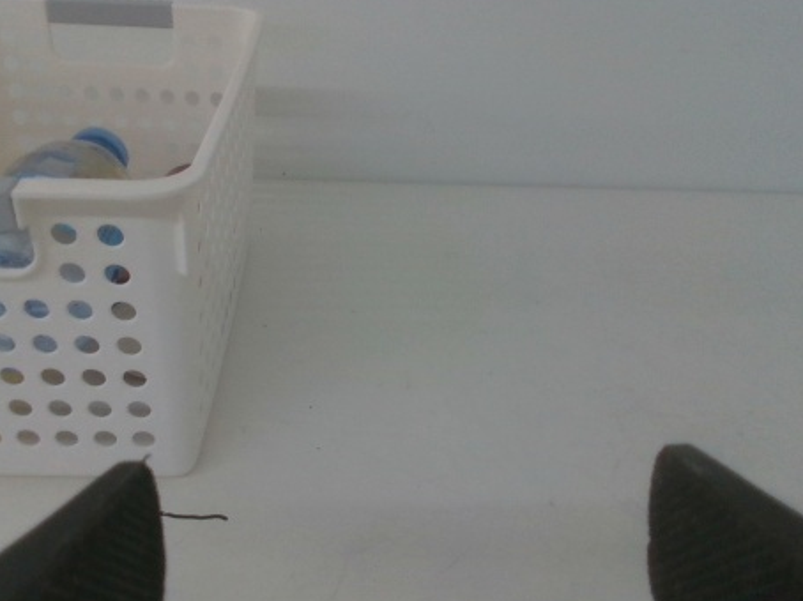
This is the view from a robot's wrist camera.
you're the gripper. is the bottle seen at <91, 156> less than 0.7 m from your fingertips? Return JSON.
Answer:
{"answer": true}
